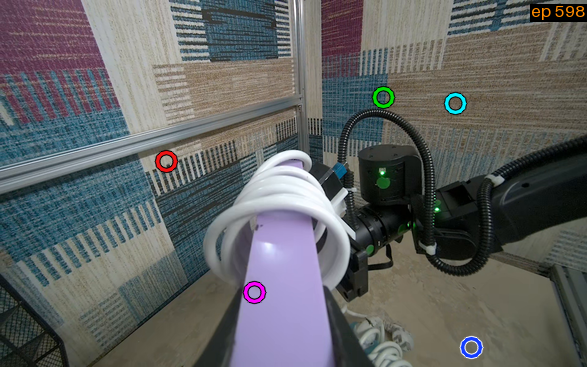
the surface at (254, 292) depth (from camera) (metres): 0.076
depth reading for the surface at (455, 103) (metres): 0.514
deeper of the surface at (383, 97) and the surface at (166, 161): surface at (383, 97)
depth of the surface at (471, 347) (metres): 0.384
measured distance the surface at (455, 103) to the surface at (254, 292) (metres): 0.658
